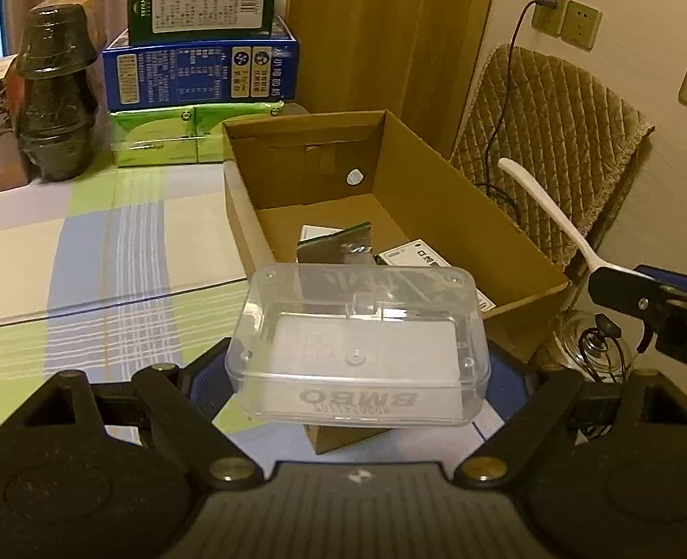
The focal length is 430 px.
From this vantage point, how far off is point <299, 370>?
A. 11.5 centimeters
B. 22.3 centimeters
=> A
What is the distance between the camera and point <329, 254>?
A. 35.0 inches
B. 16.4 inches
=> B
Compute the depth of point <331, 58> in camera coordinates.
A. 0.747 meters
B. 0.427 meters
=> A
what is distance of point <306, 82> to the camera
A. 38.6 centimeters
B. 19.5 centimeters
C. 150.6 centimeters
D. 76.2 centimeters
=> D
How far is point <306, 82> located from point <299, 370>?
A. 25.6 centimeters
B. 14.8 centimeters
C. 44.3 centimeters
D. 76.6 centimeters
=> D
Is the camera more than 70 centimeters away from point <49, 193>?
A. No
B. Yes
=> A
